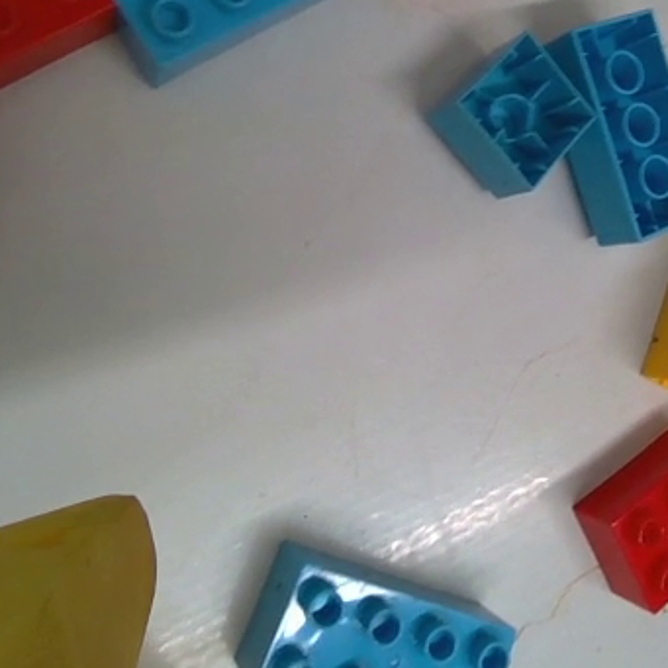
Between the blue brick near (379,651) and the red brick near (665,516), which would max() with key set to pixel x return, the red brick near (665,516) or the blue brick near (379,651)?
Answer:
the red brick
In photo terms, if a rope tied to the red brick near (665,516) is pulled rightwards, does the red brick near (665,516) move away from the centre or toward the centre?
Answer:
away from the centre
